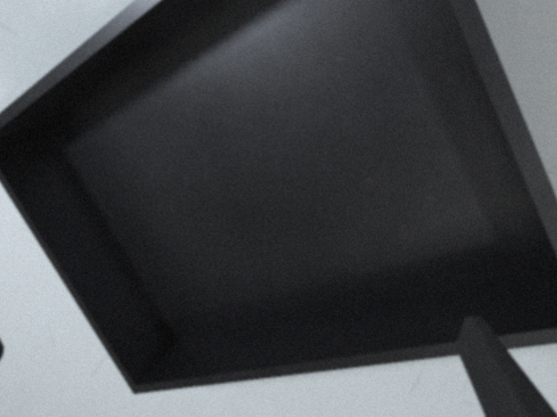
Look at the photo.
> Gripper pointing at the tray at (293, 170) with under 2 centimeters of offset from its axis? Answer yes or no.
no
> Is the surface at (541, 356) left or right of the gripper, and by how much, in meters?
The off-center distance of the surface at (541, 356) from the gripper centerline is 0.145 meters right.
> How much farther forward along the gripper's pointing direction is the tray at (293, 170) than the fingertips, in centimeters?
The forward distance from the fingertips along the approach axis to the tray at (293, 170) is 13.2 centimeters.
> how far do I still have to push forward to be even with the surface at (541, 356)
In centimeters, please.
The forward distance from the fingertips along the approach axis to the surface at (541, 356) is 7.2 centimeters.
